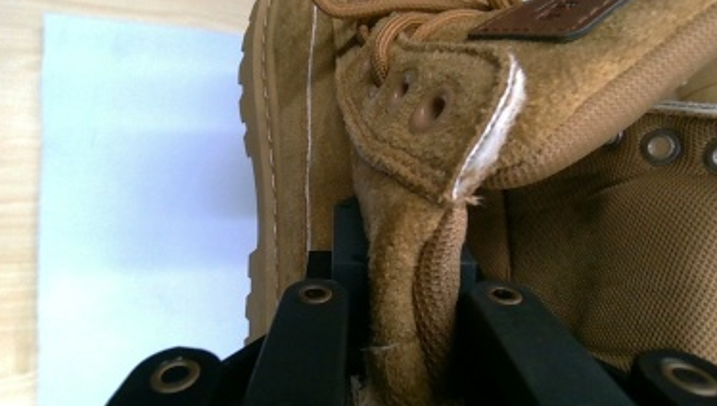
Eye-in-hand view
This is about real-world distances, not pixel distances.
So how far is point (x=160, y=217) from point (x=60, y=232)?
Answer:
7.7 centimeters
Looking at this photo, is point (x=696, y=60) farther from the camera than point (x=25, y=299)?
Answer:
no
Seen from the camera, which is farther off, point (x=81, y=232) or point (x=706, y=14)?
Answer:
point (x=81, y=232)
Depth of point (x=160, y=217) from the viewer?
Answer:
36.2 centimeters
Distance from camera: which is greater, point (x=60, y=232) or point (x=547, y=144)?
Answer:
point (x=60, y=232)
